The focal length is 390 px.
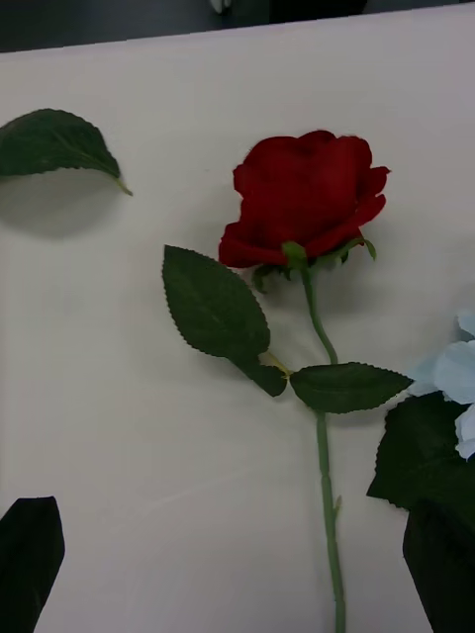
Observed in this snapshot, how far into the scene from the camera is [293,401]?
0.747ft

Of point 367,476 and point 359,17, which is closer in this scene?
point 367,476

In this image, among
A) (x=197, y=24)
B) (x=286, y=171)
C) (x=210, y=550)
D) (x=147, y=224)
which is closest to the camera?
(x=286, y=171)

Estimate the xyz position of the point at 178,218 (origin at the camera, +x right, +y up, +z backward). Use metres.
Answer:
(-0.036, 0.063, -0.248)

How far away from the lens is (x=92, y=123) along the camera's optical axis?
0.855ft

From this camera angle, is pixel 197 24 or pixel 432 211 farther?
pixel 197 24

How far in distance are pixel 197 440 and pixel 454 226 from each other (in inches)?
8.24

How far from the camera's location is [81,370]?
9.09 inches

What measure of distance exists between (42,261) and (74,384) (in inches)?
3.17

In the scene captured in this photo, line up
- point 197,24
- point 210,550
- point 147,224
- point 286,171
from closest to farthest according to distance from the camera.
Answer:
point 286,171 → point 210,550 → point 147,224 → point 197,24

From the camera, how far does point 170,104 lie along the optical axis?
0.263 meters

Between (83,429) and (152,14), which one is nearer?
(83,429)

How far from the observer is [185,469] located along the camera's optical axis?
22.1cm

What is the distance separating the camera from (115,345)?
234mm

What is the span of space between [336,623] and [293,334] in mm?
158

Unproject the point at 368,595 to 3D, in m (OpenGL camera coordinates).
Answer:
(0.073, -0.153, -0.209)

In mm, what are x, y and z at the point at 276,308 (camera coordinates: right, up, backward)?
(25, 5, -238)

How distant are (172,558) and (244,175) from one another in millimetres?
210

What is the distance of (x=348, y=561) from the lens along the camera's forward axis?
212mm

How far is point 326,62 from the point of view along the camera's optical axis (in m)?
0.268

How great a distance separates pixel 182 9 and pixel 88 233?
1.237 metres

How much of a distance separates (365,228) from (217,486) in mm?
181

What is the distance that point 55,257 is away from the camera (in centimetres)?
24.3
